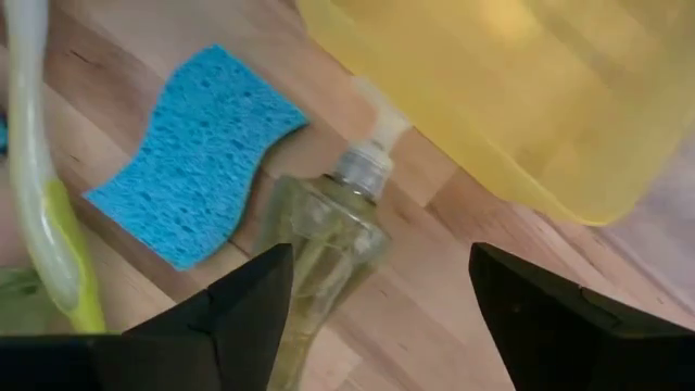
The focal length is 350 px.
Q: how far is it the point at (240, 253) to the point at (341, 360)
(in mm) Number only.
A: 81
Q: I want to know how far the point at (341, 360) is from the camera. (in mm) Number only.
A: 194
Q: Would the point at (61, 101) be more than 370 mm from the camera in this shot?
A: Nope.
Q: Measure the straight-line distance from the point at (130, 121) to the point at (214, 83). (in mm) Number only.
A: 62
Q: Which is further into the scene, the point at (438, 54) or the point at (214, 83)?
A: point at (438, 54)
